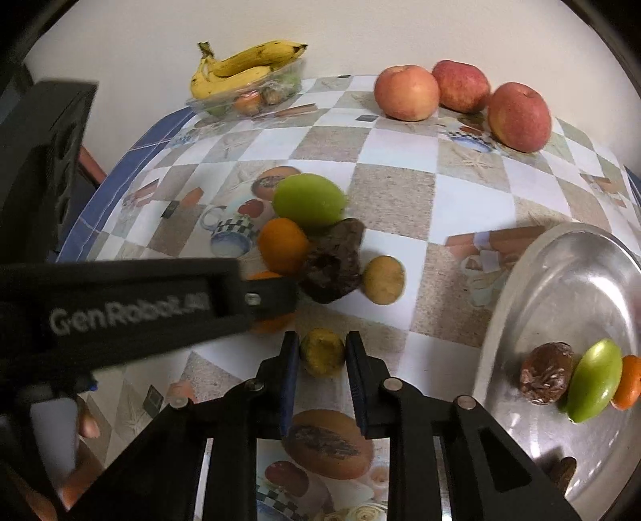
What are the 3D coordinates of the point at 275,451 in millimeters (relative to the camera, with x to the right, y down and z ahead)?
(-25, 98, 111)

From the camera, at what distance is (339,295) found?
0.123 meters

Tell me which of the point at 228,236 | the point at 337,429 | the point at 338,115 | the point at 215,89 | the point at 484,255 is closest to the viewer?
the point at 337,429

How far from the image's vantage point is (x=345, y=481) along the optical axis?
96 millimetres

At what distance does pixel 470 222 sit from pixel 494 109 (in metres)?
0.144

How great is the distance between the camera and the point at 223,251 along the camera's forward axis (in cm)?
18.3

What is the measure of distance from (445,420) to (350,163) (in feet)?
0.614

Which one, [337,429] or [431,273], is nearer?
[337,429]

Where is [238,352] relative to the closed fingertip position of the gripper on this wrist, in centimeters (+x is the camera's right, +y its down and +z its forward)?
(-5.1, 1.1, 1.3)

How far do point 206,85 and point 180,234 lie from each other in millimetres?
267

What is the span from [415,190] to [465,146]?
0.085 m

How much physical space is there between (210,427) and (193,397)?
9.3 cm

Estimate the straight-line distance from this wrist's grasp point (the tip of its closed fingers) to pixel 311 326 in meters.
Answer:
0.015

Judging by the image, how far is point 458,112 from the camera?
8.30 inches

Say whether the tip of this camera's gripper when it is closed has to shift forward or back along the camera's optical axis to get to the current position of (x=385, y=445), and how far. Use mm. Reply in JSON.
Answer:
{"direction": "back", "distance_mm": 27}

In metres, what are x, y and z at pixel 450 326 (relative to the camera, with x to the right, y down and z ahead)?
(0.074, 0.028, 0.122)

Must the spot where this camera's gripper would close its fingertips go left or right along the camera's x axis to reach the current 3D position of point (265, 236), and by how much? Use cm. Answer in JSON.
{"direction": "left", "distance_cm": 3.2}

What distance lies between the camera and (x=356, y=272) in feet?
0.393

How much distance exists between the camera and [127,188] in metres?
0.304

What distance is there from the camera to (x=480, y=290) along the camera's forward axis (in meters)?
0.125

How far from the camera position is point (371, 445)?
10.4 cm

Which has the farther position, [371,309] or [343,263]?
[371,309]

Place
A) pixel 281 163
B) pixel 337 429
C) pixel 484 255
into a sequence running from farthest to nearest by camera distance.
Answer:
pixel 281 163
pixel 484 255
pixel 337 429

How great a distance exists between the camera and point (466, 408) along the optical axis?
0.198ft

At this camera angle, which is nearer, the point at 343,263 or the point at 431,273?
the point at 343,263

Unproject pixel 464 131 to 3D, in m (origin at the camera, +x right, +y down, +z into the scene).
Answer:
(0.149, -0.148, 0.188)

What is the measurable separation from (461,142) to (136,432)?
37.9 cm
